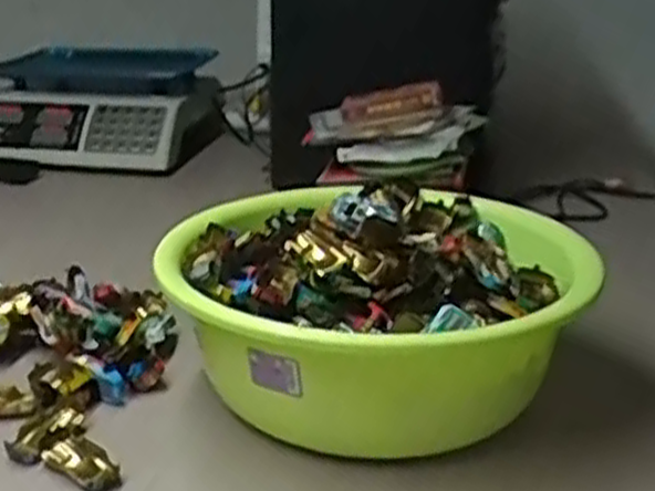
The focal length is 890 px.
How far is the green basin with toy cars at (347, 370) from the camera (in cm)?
68.6
